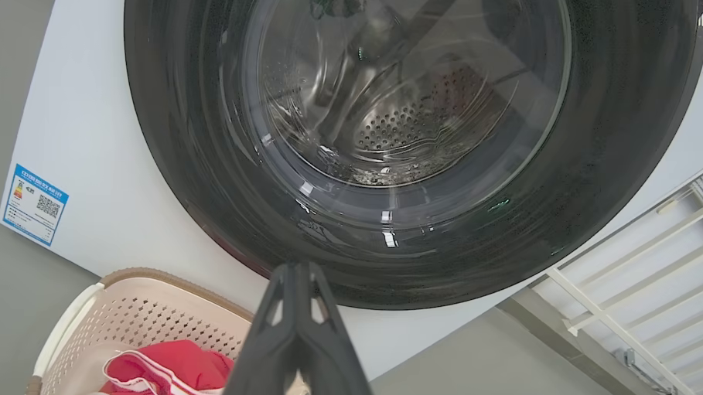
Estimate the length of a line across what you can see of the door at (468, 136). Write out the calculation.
Actual size ≈ 46.0 cm
Opposite edges: (144, 136), (675, 136)
Size in pixels = 675 − 144 = 531 px
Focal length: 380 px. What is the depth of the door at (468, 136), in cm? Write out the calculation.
Distance = focal length × actual size / size in pixels = 380 × 46.0 / 531 = 32.9 cm
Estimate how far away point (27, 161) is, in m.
0.42
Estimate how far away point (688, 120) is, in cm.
32.7
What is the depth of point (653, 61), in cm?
27.6
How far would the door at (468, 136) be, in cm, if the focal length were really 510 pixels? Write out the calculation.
Distance = focal length × actual size / size in pixels = 510 × 46.0 / 531 = 44.2 cm
